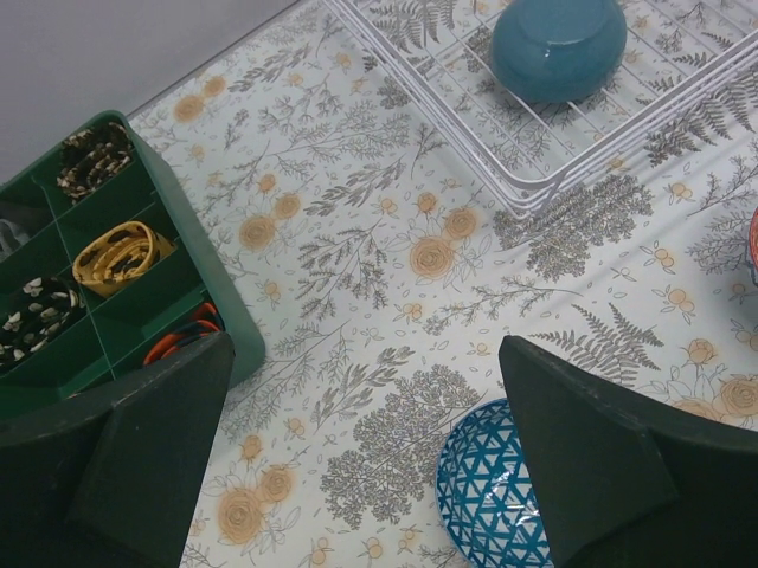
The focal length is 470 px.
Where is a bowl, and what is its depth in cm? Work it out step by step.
Pixel: (557, 46)
Edges: (490, 53), (623, 53)
Apparent span = 623 - 490 = 133 px
True span: about 11.0 cm
Depth = focal length * true span / apparent span = 470 * 11.0 / 133 = 38.9 cm
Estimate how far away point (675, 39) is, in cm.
42.6
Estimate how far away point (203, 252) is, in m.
0.421
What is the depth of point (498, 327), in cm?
39.0
